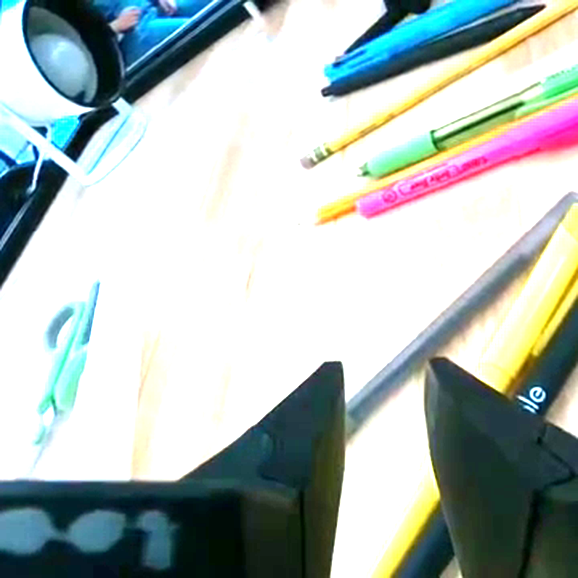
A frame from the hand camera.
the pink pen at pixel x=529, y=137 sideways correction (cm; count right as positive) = 6.3
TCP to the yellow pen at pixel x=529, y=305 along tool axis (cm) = 5.2
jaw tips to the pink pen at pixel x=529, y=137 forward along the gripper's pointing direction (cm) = 11.6
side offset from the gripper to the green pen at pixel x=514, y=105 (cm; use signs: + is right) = 6.4
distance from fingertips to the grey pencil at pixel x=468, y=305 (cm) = 8.0
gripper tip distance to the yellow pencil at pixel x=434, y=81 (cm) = 21.6
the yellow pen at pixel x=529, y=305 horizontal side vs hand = right
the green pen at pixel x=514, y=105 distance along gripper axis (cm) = 14.0
